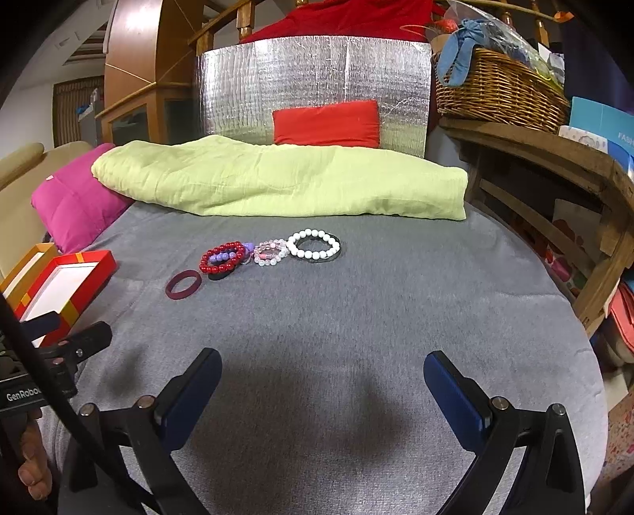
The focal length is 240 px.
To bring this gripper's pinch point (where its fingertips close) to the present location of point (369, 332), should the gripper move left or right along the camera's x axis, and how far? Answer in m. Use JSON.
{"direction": "right", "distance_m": 0.042}

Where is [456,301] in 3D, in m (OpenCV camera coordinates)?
(0.153, 0.026, 0.245)

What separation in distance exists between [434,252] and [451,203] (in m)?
0.15

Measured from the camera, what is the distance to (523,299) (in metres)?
0.24

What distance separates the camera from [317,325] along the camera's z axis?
0.22 m

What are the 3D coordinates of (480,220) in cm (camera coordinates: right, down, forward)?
(32.5, -11.9, 41.0)

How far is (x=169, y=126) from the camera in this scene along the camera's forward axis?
717mm

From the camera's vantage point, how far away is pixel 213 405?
0.15 metres

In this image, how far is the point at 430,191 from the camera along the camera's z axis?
384 mm

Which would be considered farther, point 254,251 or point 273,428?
point 254,251

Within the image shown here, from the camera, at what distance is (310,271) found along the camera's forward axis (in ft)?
0.92

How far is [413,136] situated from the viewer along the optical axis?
770mm

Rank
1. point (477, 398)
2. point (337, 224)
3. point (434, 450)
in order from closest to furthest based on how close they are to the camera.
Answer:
point (477, 398), point (434, 450), point (337, 224)

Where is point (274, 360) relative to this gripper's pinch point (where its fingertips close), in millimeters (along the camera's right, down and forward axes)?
(-39, 29, 58)

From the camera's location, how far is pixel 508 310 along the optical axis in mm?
228

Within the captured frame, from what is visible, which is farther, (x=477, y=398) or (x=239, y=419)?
(x=239, y=419)

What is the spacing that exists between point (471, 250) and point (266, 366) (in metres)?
0.34

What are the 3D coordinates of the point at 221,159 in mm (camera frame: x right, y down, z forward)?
(-207, -249, 432)

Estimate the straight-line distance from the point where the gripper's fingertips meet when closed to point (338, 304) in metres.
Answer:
0.11

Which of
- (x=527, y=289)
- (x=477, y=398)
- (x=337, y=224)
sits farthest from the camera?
(x=337, y=224)

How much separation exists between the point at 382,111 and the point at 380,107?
2.1cm

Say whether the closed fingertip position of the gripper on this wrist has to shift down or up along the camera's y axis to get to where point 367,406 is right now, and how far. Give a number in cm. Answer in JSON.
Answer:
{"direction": "down", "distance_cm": 5.4}

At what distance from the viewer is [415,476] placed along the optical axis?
110 millimetres

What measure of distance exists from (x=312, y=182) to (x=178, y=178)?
0.880 ft

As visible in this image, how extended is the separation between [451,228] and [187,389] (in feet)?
1.49

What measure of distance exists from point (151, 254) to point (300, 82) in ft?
2.79
